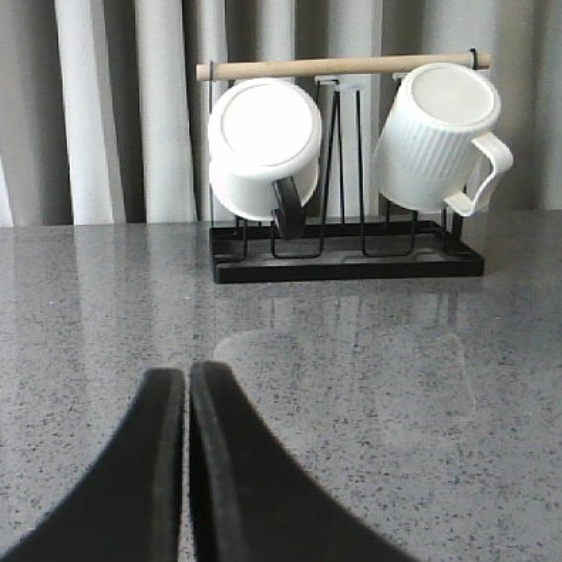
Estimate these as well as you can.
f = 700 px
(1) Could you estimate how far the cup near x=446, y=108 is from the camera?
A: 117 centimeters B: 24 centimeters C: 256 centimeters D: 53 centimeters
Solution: D: 53 centimeters
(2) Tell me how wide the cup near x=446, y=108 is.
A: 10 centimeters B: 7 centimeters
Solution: A: 10 centimeters
